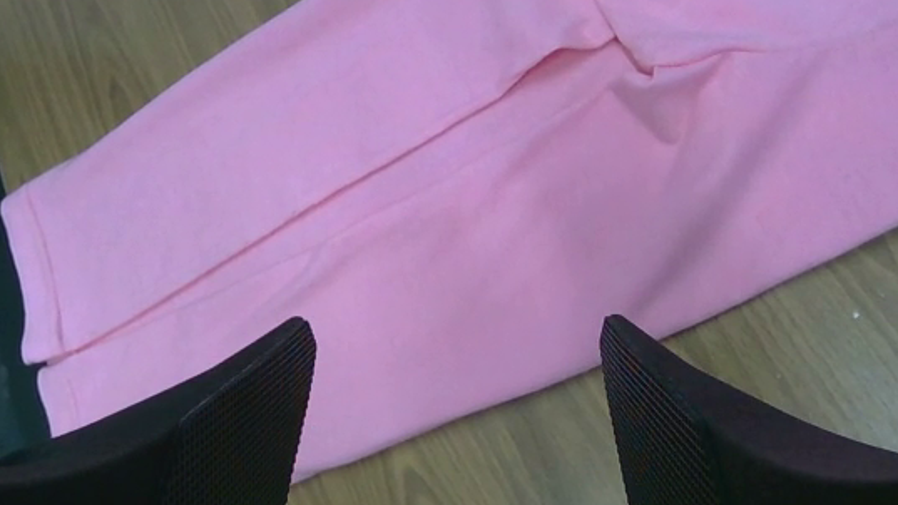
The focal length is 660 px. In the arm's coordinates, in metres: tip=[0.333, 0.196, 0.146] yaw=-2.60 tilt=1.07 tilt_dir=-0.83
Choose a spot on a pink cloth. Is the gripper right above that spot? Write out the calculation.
Pink cloth: at (647, 76)
Going straight down, the gripper lands at: (575, 342)
Offset right in the picture ~ 0.035 m
Offset up in the picture ~ 0.104 m
Picture right, in the arm's axes = (cos(yaw), sin(yaw)) = (cos(-2.60), sin(-2.60)) = (-0.857, -0.516)
Picture up, in the arm's axes = (-sin(yaw), cos(yaw)) = (0.516, -0.857)
Move = offset right * picture right + offset up * picture up = 0.035 * (-0.857, -0.516) + 0.104 * (0.516, -0.857) = (0.024, -0.107) m
Goal = tip + move = (0.333, 0.196) + (0.024, -0.107) = (0.357, 0.089) m
Length of the move = sqrt(0.024**2 + (-0.107)**2) = 0.110 m
Lined up (within 0.02 m)? 0.110 >= 0.02, so no
